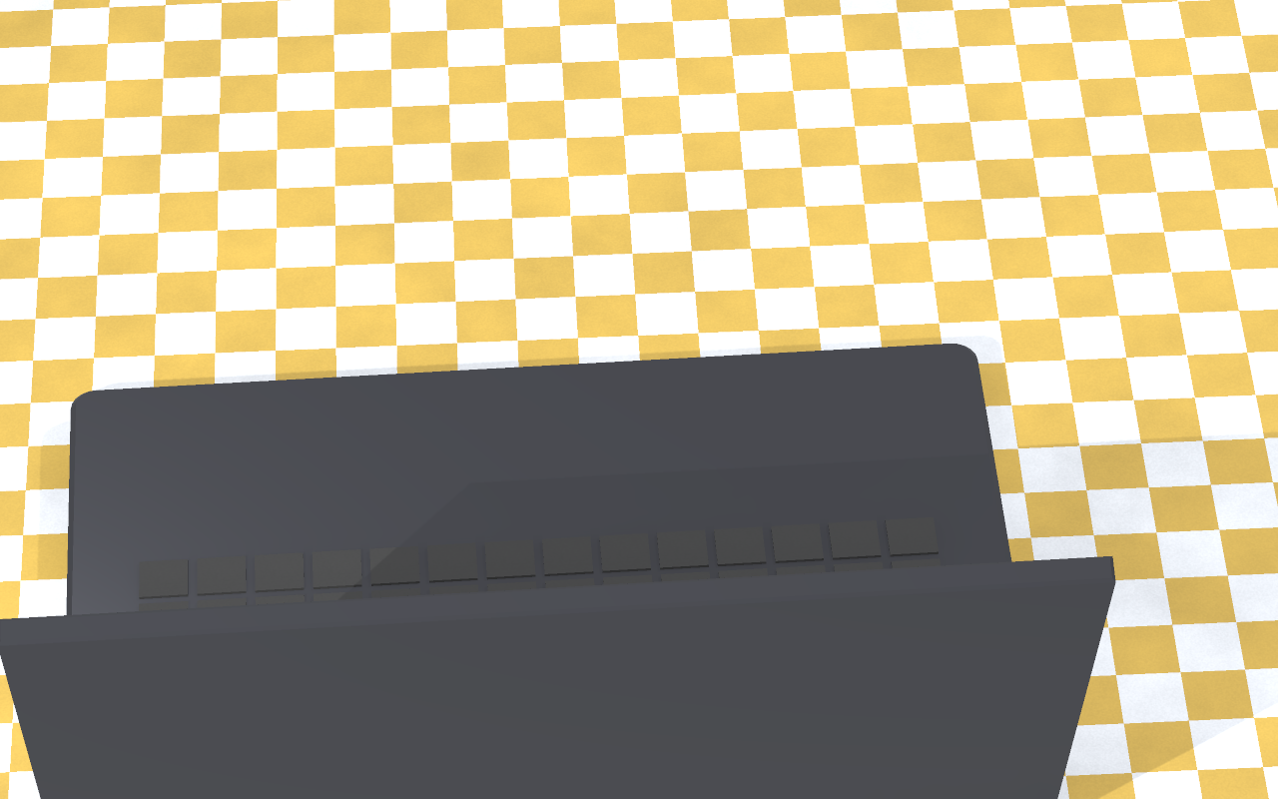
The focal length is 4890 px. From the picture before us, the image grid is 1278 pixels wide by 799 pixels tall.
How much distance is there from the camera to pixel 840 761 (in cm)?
148.1

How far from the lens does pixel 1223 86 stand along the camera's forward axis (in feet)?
5.896

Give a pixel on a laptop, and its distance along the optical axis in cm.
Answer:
[555, 658], 138.9 cm

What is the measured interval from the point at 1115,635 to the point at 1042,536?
1.96 inches

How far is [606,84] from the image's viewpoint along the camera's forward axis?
1802mm

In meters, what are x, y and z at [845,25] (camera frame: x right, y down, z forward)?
(0.077, -0.139, 1.824)

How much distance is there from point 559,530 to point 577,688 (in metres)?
0.215

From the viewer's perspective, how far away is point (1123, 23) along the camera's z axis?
1.823 meters

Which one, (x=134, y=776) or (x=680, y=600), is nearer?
(x=680, y=600)

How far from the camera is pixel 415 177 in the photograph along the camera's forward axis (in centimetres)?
176.6

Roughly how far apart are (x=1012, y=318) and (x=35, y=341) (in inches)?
13.44

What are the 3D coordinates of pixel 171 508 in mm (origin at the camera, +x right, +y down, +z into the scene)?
(-156, 36, 1632)

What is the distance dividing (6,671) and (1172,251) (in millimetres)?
532

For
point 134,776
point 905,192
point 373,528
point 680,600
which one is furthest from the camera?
point 905,192

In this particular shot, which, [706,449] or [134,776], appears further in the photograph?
[706,449]

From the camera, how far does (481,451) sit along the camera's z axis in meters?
1.649

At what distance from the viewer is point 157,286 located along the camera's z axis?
1.727 m

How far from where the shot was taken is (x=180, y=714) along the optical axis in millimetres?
1409
